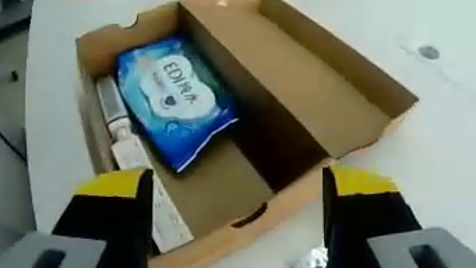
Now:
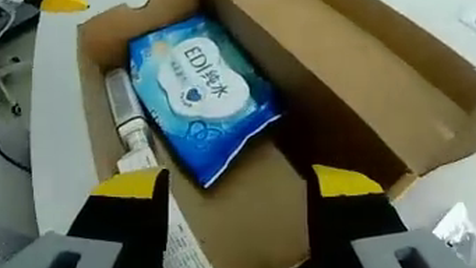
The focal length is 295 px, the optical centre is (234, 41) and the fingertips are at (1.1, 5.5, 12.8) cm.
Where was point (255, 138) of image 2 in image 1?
[218, 135]
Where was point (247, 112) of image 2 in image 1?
[213, 115]
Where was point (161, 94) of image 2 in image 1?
[143, 99]
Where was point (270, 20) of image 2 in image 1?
[234, 43]
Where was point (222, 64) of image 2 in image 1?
[194, 77]
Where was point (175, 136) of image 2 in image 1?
[154, 132]
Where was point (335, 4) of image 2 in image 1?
[289, 31]
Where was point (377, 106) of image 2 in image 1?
[313, 112]
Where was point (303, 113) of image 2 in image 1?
[256, 117]
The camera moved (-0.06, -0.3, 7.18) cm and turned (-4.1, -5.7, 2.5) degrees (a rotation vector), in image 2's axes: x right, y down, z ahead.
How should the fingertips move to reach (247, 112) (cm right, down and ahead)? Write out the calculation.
Same point in image 1: (213, 115)
Lens distortion: small
With the camera's turn undone = (213, 115) rotated by (4.1, 5.7, -2.5) degrees = (245, 93)
Parallax in y = 93 − 112 = -19 px
Pixels from centre = 93 − 41 = 52 px
Depth = (focal length × move down − pixels from centre × move ahead) / parallax = (295 × (-0.3) − 52 × 7.18) / (-19) = (-88.5 − 373.36) / (-19) = -461.86 / (-19) = 24.3 cm
Right of the camera ≈ 1.1 cm
Down from the camera ≈ 6.0 cm
Offset = (right, down, depth) − fingertips = (1.1, 6.0, 24.3) − (1.1, 5.5, 12.8) = (0.0, 0.5, 11.5) cm
Between the fingers? no
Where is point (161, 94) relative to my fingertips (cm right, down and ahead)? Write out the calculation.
Same point in image 1: (143, 99)
Lens distortion: too large to triangulate
Depth by eye ≈ 27.9 cm
Right of the camera ≈ -7.1 cm
Down from the camera ≈ 5.1 cm
Offset = (right, down, depth) − fingertips = (-7.1, 5.1, 27.9) − (1.1, 5.5, 12.8) = (-8.2, -0.4, 15.1) cm
Between the fingers? no
